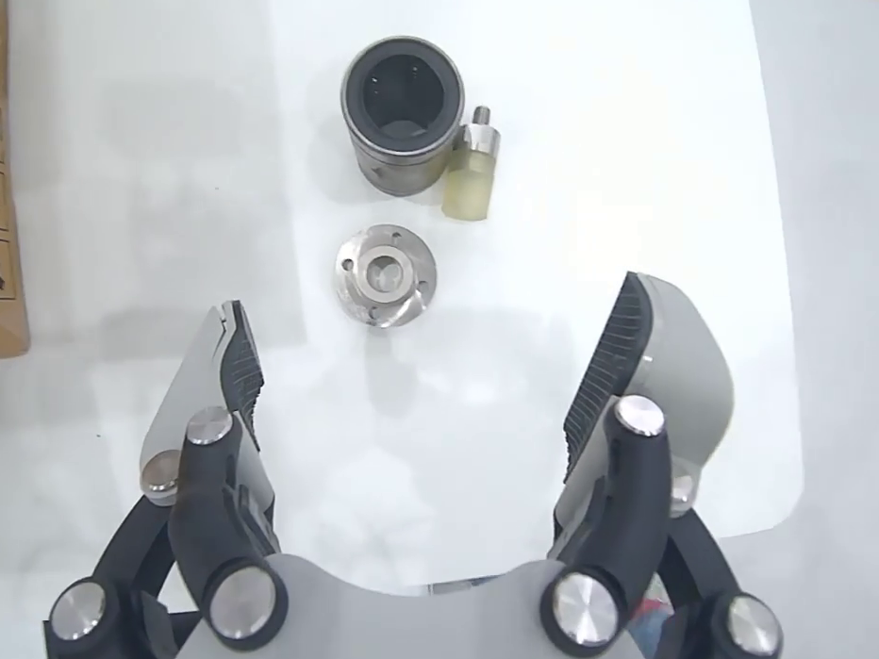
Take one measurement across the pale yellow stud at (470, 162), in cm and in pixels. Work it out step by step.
True span: about 6.6 cm
Opposite edges: (461, 220), (481, 105)
Apparent span = sqrt((481 - 461)^2 + (220 - 105)^2) = 117 px
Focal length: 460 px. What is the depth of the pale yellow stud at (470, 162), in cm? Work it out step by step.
Depth = focal length * true span / apparent span = 460 * 6.6 / 117 = 25.9 cm
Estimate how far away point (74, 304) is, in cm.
25.1
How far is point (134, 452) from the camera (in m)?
0.249
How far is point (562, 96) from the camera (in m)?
0.268
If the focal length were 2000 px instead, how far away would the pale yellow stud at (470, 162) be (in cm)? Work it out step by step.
Depth = focal length * true span / apparent span = 2000 * 6.6 / 117 = 112.8 cm
